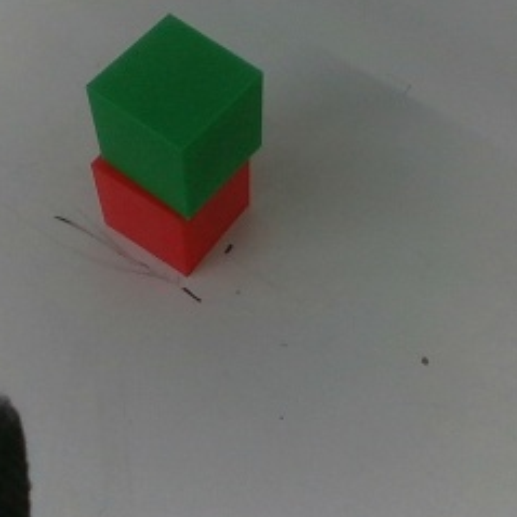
Give your best guess for how wide the green cube is.
[A] 13.6 cm [B] 6.9 cm [C] 27.1 cm
[B] 6.9 cm
Tell me the distance from the camera to the green cube.
[A] 37.5 cm [B] 125.8 cm [C] 68.6 cm
[A] 37.5 cm
